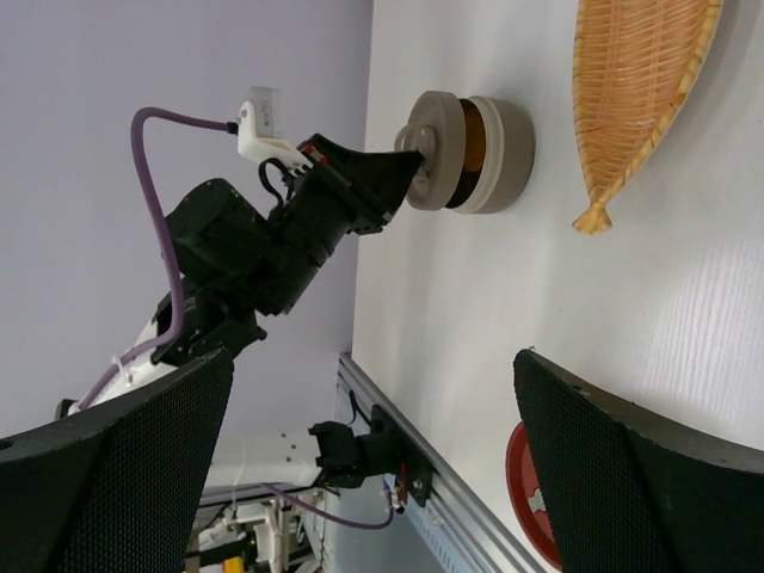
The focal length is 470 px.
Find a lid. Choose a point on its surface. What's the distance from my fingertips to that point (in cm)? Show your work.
Where the fingertips would meet: at (370, 354), depth ~ 14.9 cm
Lid: at (433, 131), depth ~ 44.1 cm
Forward = object depth - fingertip depth = 44.1 - 14.9 = 29.2 cm
Right of the fingertips ~ 5.3 cm
Down from the fingertips ~ -17.0 cm
Straight-line distance = sqrt(forward**2 + right**2 + down**2) = sqrt(29.2**2 + 5.3**2 + (-17.0)**2) = 34.2 cm
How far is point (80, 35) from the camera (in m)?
0.692
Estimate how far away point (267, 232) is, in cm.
36.8
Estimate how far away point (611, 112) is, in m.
0.341
